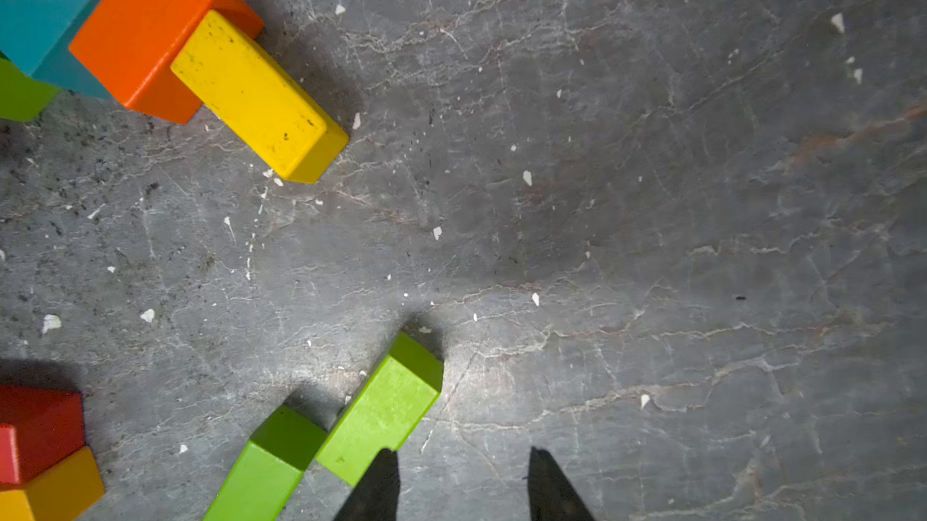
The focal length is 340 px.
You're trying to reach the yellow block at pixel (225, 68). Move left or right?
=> left
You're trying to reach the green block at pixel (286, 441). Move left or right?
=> left
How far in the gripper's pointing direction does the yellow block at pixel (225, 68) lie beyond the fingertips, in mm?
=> 88 mm
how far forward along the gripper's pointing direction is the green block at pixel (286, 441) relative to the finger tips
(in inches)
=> 2.0 in
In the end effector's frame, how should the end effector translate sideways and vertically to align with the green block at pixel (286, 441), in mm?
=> left by 90 mm, down by 56 mm
